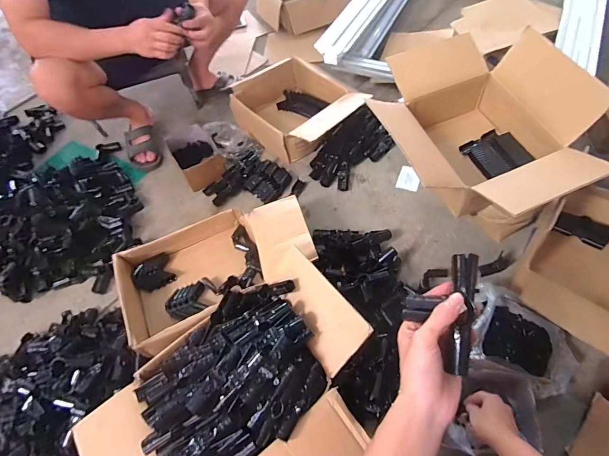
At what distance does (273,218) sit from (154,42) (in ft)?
1.792

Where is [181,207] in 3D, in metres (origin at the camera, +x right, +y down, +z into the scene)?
(-0.393, -0.065, 1.225)

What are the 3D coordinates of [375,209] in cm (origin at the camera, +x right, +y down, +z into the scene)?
(22.3, -5.6, 111.2)

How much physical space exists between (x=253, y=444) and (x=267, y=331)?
0.199 m

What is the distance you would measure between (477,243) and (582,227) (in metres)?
0.270

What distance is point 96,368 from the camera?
88.9cm

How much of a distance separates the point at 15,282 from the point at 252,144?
78.8cm

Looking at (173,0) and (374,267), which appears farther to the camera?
(173,0)

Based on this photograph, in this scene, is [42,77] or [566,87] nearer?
[566,87]

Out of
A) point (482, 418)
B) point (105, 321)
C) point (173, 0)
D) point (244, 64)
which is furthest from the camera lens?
point (244, 64)

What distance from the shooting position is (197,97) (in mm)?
1458

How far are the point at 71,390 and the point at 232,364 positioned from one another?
420 millimetres

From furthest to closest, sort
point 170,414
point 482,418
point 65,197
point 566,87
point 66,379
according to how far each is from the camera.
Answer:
point 65,197 > point 66,379 > point 566,87 > point 170,414 > point 482,418

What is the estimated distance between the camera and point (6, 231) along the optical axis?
3.635 feet

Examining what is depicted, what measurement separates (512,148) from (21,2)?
1283 mm

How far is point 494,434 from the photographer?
1.894ft

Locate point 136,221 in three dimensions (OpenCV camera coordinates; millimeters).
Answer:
(-518, -22, 1198)

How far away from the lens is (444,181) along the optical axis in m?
0.763

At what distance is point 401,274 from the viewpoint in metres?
0.980

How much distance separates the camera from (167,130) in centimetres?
140.0

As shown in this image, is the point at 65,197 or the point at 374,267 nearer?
the point at 374,267

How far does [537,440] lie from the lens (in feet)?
2.178

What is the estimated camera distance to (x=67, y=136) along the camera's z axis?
1.487m
